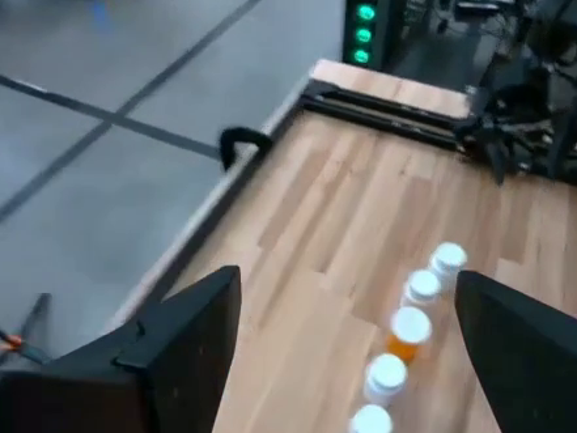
(1) I need to know which of the spot at pixel x=367, y=52 and the spot at pixel x=203, y=26 is farther from the camera. Tell me briefly.
Solution: The spot at pixel x=203, y=26, by depth.
(2) What is the depth value of the spot at pixel x=140, y=259 in cm? Answer in a sentence.
Solution: It's roughly 168 cm from the lens.
(3) Is the spot at pixel x=136, y=66 set back farther from the camera than the spot at pixel x=411, y=183? (Y/N)
Solution: Y
(4) The spot at pixel x=81, y=257 is how far from the camera in cm? Answer in a sentence.
Solution: It's about 170 cm away.
(5) Q: distance between the spot at pixel x=140, y=259 and the spot at pixel x=411, y=183 in cm? Tell me briefly.
Solution: About 127 cm apart.
(6) Please tell me the depth of the spot at pixel x=141, y=237 as seen from the camera. (in cm) Tell me briefly.
Solution: 175 cm from the camera.
(7) Estimate the distance that separates the spot at pixel x=136, y=66 and the spot at pixel x=203, y=26. (in cm) Answer in a sentence.
Solution: The distance is about 59 cm.
